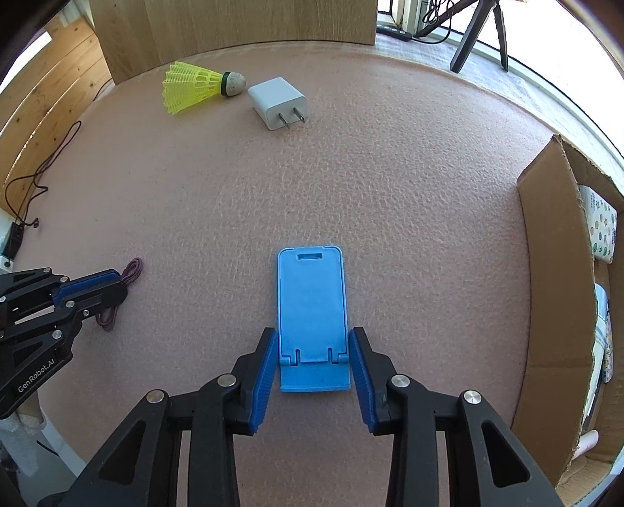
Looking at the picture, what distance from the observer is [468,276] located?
5.08 inches

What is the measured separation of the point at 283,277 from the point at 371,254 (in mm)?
52

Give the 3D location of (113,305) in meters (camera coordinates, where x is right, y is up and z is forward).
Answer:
(-0.144, -0.035, 0.130)

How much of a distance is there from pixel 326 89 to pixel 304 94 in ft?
0.070

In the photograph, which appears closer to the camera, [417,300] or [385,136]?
[417,300]

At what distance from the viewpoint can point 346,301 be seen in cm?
13.0

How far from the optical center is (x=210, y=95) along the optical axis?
7.70 inches

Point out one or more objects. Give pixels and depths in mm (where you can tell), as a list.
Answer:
- open cardboard box (549, 274)
- blue folding phone stand (311, 306): 123 mm
- white plug adapter (278, 102): 160 mm
- yellow shuttlecock (197, 86): 178 mm

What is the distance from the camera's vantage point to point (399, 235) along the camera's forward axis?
0.141 meters

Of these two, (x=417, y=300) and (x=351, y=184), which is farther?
(x=351, y=184)

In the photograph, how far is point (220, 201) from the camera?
159mm

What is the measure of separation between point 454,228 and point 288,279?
11.1cm

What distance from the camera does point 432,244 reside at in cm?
13.8

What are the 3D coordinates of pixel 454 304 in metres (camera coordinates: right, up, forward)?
(0.085, -0.029, 0.124)

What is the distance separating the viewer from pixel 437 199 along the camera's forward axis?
5.83 inches

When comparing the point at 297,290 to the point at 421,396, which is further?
the point at 297,290

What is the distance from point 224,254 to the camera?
0.145 metres

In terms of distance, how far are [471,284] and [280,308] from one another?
0.378 feet
